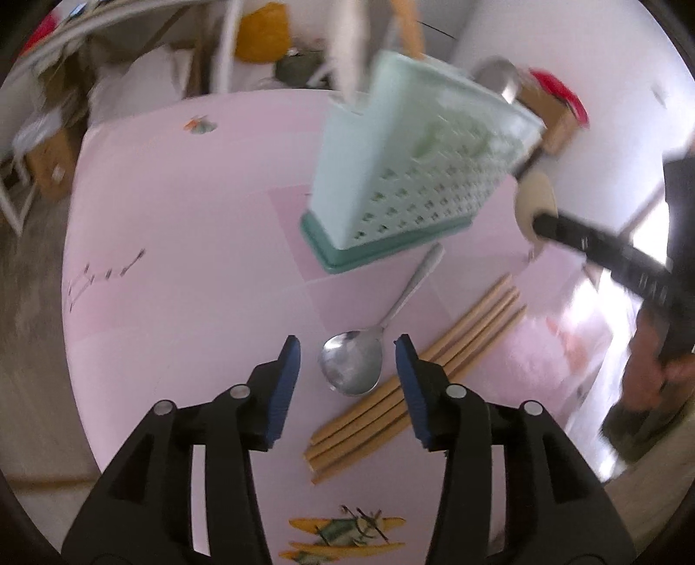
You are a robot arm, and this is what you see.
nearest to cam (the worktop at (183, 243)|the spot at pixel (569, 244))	The spot at pixel (569, 244).
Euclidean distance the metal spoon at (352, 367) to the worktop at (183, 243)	14.4 cm.
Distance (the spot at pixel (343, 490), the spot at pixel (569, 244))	19.9 cm.
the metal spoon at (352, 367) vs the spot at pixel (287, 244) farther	The spot at pixel (287, 244).
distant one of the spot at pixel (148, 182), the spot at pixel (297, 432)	The spot at pixel (148, 182).
